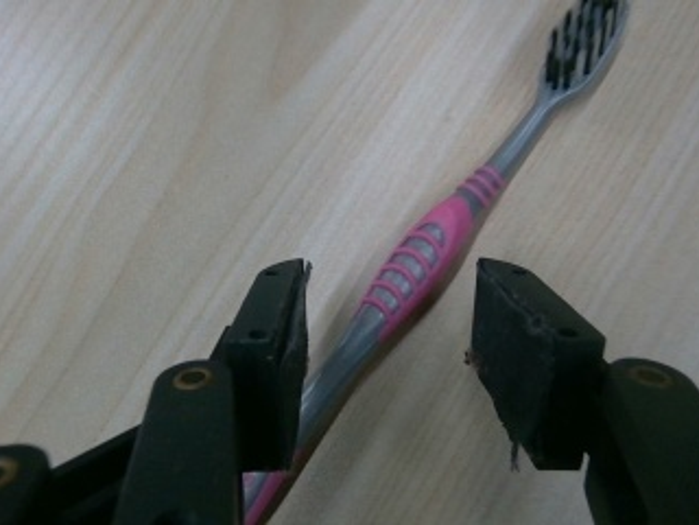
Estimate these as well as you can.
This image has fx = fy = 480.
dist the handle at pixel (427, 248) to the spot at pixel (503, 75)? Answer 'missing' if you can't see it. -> around 56 millimeters
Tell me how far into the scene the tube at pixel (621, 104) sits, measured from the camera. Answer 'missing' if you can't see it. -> missing
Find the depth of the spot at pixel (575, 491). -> around 110 millimeters
